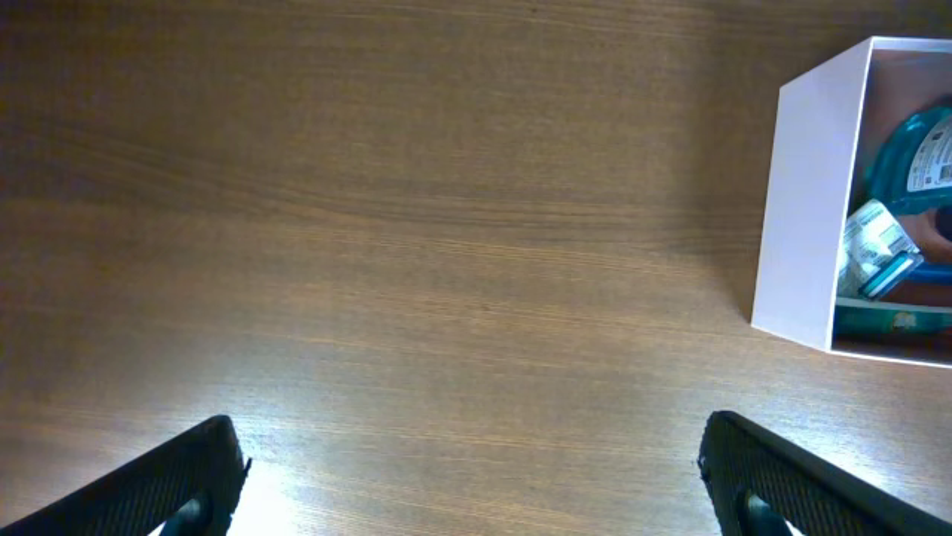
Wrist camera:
Question: How far from the tips of my gripper is the teal bottle located at (911,171) (centimetres)? No need to be exact. Answer in JSON.
Answer: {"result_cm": 40}

